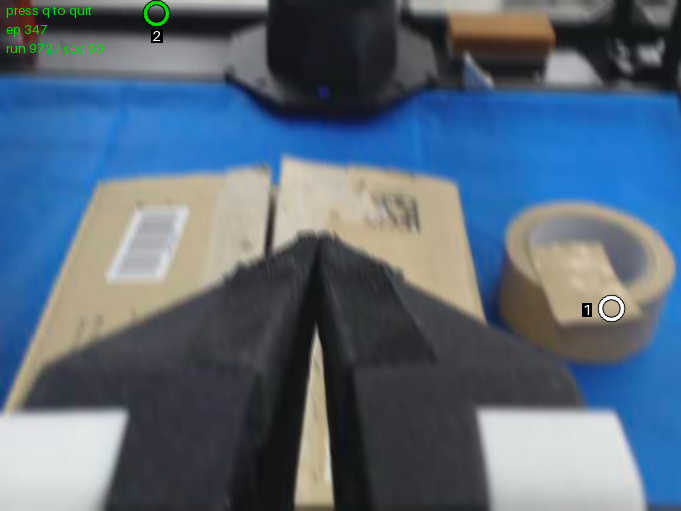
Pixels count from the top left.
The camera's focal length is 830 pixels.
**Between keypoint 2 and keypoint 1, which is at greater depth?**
keypoint 2

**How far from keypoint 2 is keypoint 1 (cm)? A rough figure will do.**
62cm

